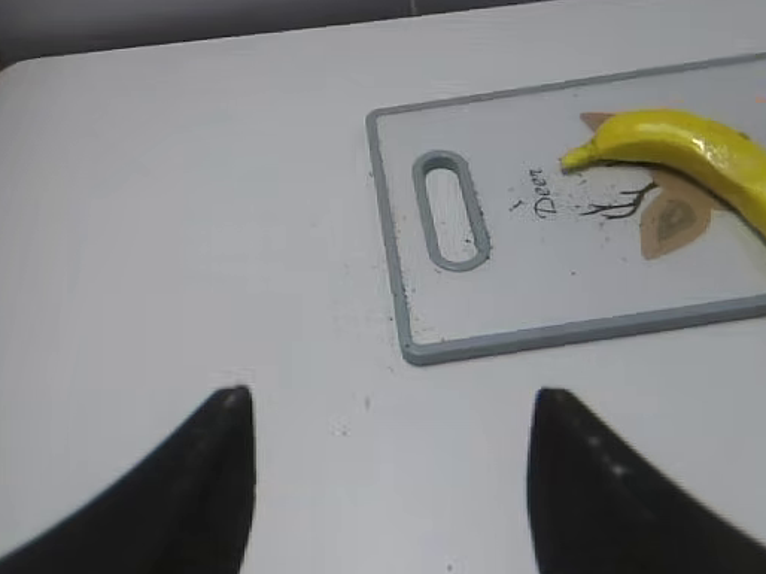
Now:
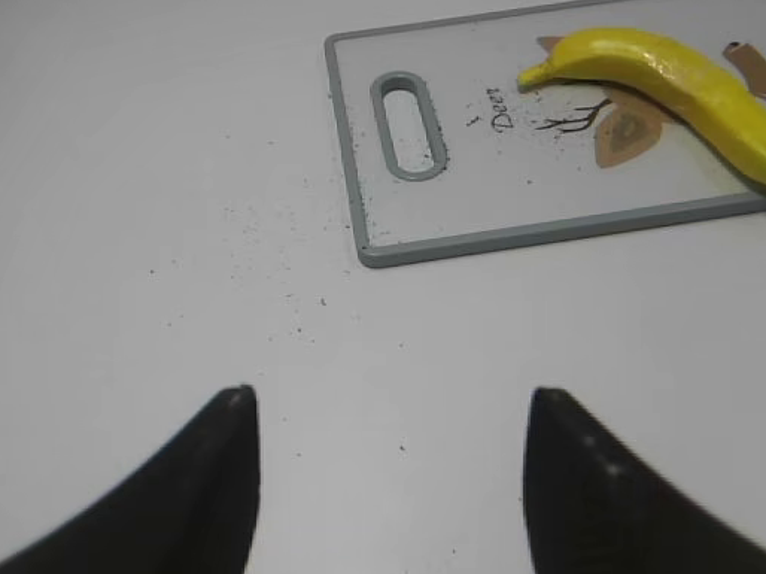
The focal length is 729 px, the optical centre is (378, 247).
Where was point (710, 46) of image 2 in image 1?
[758, 124]
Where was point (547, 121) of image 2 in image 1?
[591, 206]
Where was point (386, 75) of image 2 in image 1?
[428, 154]
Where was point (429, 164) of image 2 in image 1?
[472, 252]
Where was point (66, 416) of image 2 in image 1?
hidden
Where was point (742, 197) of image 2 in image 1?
out of view
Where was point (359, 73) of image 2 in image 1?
[401, 152]
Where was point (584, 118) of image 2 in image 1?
[630, 203]
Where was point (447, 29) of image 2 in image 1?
[490, 103]
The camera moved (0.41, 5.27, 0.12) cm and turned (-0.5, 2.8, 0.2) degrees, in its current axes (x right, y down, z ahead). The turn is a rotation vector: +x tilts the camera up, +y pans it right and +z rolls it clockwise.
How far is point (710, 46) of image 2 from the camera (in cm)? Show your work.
Same point in image 1: (758, 124)
Lens distortion: small
With the camera's turn undone = (758, 124) rotated by (0.5, -2.8, -0.2) degrees = (714, 119)
Disparity in y = 119 - 46 = 73 px
Pixels from centre = 119 - 247 = -128 px
Depth = (focal length * move down - pixels from centre * move ahead) / disparity = (729 * 5.27 - (-128) * 0.12) / 73 = (3841.83 - (-15.36)) / 73 = 3857.19 / 73 = 52.8 cm
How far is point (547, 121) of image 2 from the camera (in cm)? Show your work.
Same point in image 1: (591, 206)
Lens distortion: small
With the camera's turn undone = (591, 206) rotated by (0.5, -2.8, -0.2) degrees = (553, 200)
Disparity in y = 200 - 121 = 79 px
Pixels from centre = 200 - 247 = -47 px
Depth = (focal length * move down - pixels from centre * move ahead) / disparity = (729 * 5.27 - (-47) * 0.12) / 79 = (3841.83 - (-5.64)) / 79 = 3847.47 / 79 = 48.7 cm
